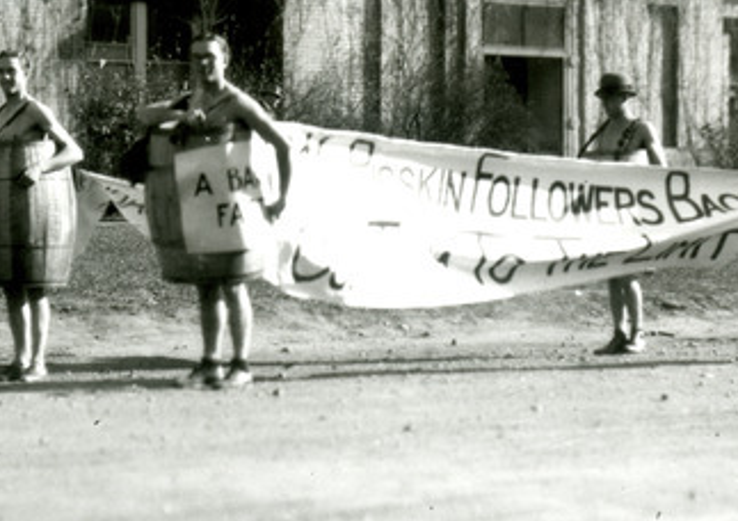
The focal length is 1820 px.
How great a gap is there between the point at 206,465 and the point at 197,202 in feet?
9.14

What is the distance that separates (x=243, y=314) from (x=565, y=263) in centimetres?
295

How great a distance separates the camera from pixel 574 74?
28712mm

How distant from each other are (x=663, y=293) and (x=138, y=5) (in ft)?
39.7

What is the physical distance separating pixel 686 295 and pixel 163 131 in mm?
7392

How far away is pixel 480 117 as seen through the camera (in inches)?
1052

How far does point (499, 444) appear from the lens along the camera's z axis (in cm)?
847

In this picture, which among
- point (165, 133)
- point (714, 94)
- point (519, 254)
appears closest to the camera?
point (165, 133)

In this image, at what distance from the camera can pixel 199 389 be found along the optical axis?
10351mm

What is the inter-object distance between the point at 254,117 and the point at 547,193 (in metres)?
3.12

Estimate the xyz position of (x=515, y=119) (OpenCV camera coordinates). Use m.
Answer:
(2.15, -2.08, 27.09)

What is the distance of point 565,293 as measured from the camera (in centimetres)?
1614

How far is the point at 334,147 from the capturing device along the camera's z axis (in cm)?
1199

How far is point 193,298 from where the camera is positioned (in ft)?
47.2

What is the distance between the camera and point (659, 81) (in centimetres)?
2792

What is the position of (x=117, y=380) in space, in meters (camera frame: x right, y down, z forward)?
(-1.50, 0.72, 10.80)

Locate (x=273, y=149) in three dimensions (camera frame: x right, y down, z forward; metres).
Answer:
(-0.57, -0.66, 10.75)

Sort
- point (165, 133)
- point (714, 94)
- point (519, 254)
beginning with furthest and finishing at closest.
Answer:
1. point (714, 94)
2. point (519, 254)
3. point (165, 133)

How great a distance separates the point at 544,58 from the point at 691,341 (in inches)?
599

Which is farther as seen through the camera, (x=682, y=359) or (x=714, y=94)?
(x=714, y=94)

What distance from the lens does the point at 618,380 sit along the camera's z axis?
11334 millimetres

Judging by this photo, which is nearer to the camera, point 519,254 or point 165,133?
point 165,133
